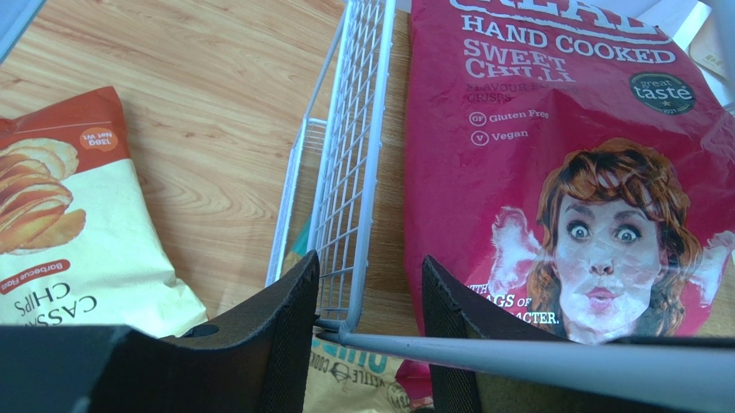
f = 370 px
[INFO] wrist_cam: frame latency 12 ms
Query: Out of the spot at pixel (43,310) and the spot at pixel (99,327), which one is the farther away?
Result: Given the spot at pixel (43,310) and the spot at pixel (99,327), the farther one from the lens is the spot at pixel (43,310).
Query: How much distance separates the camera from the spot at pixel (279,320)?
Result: The camera sees the spot at pixel (279,320) at a depth of 8.4 cm.
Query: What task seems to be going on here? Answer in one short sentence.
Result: A gripper seems to be handling snack bags around a wire rack.
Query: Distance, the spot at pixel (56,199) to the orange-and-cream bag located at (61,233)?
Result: In the real scene, the spot at pixel (56,199) and the orange-and-cream bag located at (61,233) are separated by 2.9 cm, point to point.
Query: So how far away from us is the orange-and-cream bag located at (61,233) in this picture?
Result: The scene depth at the orange-and-cream bag located at (61,233) is 27.8 cm.
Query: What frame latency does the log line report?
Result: 12 ms
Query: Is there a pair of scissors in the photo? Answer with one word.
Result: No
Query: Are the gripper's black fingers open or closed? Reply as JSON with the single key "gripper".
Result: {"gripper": "open"}
